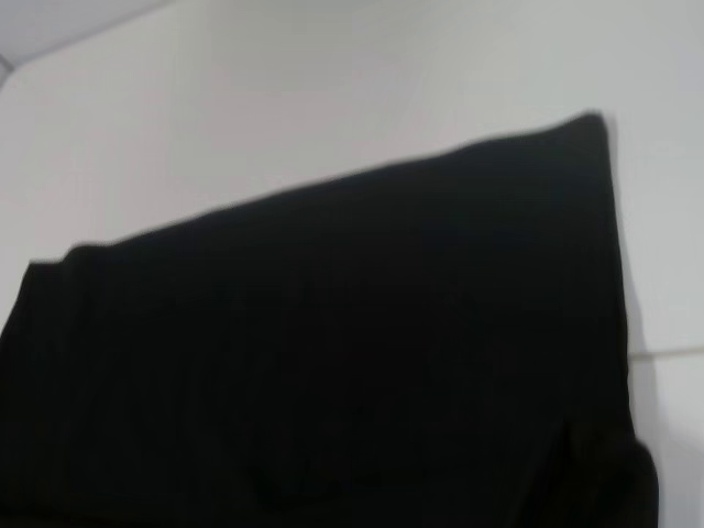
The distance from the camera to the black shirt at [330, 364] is 425 mm.
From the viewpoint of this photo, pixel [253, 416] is 428 mm away.
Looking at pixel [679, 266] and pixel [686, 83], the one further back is pixel [686, 83].
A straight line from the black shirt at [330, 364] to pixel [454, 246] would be 111 mm long.
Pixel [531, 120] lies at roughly 476 mm from the camera.
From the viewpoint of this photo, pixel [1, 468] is 506 mm away.
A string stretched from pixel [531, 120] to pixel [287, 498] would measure 302 mm.
